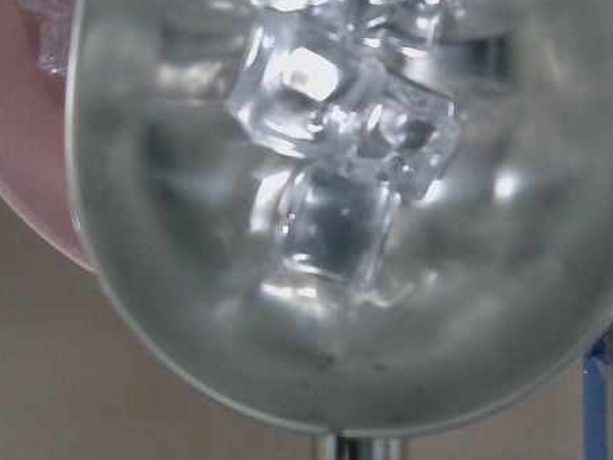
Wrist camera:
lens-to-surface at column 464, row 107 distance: 15.2 centimeters
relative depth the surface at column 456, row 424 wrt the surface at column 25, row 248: -15.5 centimeters
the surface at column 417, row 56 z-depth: 15.7 centimeters
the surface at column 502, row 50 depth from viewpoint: 15.3 centimeters
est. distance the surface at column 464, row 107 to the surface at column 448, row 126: 0.7 centimeters
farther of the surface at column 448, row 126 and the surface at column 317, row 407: The surface at column 448, row 126
